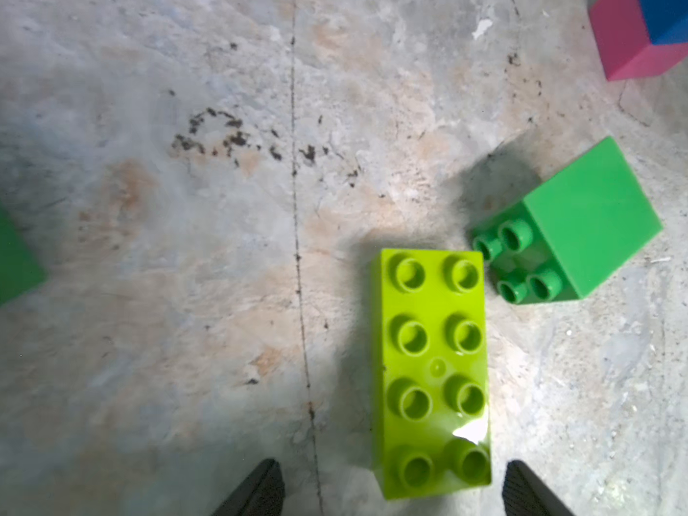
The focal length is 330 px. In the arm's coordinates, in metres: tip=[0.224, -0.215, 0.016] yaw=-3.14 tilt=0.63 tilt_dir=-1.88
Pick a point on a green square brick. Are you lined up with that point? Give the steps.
Green square brick: pixel (575, 227)
Spot straight below the gripper: (393, 469)
Offset right in the picture ≈ 0.050 m
Offset up in the picture ≈ 0.065 m
Picture right, in the arm's axes = (cos(yaw), sin(yaw)) = (cos(-3.14), sin(-3.14)) = (-1.000, -0.002)
Picture up, in the arm's axes = (-sin(yaw), cos(yaw)) = (0.002, -1.000)
Move = offset right * picture right + offset up * picture up = 0.050 * (-1.000, -0.002) + 0.065 * (0.002, -1.000) = (-0.050, -0.065) m
New position = tip + move = (0.224, -0.215) + (-0.050, -0.065) = (0.174, -0.280) m
Length of the move = sqrt((-0.050)^2 + (-0.065)^2) = 0.082 m
Lined up (within 0.02 m)? 0.082 >= 0.02, so no
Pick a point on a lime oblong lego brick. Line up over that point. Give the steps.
Lime oblong lego brick: pixel (432, 373)
Spot straight below the gripper: (393, 469)
Offset right in the picture ≈ 0.010 m
Offset up in the picture ≈ 0.026 m
Picture right, in the arm's axes = (cos(yaw), sin(yaw)) = (cos(-3.14), sin(-3.14)) = (-1.000, -0.002)
Picture up, in the arm's axes = (-sin(yaw), cos(yaw)) = (0.002, -1.000)
Move = offset right * picture right + offset up * picture up = 0.010 * (-1.000, -0.002) + 0.026 * (0.002, -1.000) = (-0.010, -0.026) m
New position = tip + move = (0.224, -0.215) + (-0.010, -0.026) = (0.214, -0.241) m
Length of the move = sqrt((-0.010)^2 + (-0.026)^2) = 0.028 m
Already lined up (within 0.02 m)? 0.028 >= 0.02, so no
